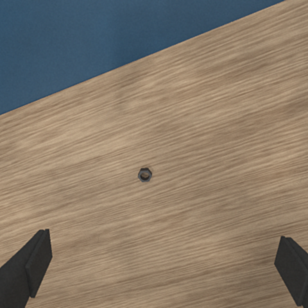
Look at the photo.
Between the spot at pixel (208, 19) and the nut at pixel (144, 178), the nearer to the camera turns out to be the spot at pixel (208, 19).
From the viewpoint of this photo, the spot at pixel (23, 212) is 24.0 cm away.
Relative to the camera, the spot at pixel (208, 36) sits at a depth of 18.4 cm.
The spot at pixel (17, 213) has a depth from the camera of 24.0 cm.
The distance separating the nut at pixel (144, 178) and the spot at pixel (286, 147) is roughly 10.7 cm.
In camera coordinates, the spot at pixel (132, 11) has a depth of 18.0 cm.
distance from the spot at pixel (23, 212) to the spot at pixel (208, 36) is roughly 19.9 cm
